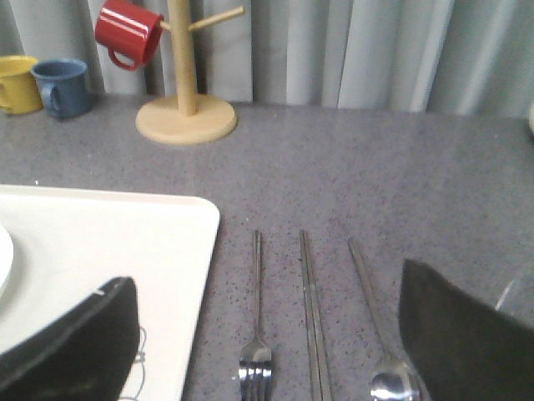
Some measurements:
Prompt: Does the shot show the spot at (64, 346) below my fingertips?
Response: yes

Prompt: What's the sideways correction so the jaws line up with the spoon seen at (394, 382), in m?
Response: right 0.094

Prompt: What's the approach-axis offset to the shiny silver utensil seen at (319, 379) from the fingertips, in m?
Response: 0.143

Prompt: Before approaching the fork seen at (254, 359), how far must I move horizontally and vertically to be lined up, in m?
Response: left 0.011 / down 0.161

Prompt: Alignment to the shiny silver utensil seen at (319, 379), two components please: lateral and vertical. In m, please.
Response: right 0.037 / down 0.170

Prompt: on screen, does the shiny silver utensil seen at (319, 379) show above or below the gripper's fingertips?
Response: below

